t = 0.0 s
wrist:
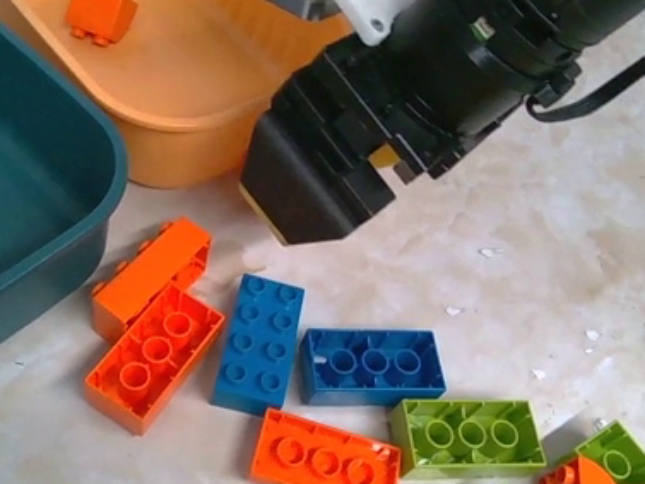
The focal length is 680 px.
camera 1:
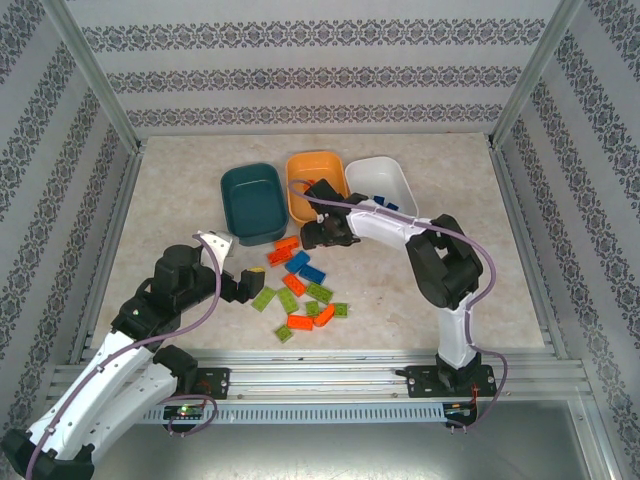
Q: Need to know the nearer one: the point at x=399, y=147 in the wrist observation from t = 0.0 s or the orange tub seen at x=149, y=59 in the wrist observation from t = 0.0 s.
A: the point at x=399, y=147 in the wrist observation from t = 0.0 s
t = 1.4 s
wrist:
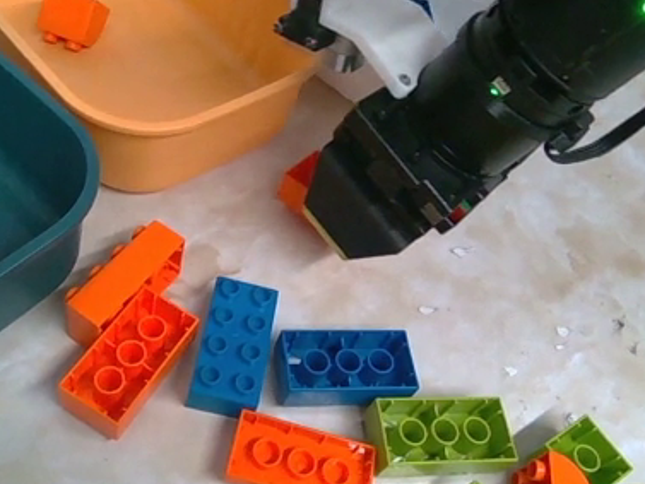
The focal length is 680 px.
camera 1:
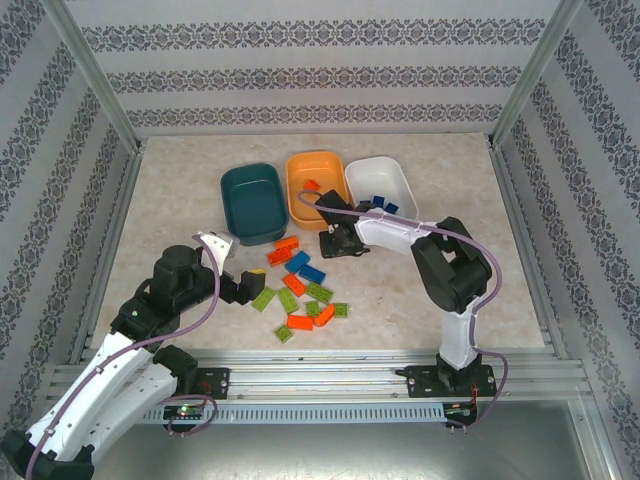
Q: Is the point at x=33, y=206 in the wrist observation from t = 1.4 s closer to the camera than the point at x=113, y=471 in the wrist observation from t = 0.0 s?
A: no
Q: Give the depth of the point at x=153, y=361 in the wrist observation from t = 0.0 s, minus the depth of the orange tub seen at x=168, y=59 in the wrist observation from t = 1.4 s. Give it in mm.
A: -153 millimeters
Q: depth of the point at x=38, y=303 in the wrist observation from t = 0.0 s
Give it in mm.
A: approx. 290 millimeters
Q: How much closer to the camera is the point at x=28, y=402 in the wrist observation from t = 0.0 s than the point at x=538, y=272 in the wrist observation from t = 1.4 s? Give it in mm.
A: 133 millimeters
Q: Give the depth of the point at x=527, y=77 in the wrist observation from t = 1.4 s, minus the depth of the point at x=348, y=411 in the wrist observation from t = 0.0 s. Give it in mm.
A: -64 millimeters
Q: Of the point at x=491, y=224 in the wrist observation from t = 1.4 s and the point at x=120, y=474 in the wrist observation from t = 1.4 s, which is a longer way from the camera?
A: the point at x=491, y=224 in the wrist observation from t = 1.4 s
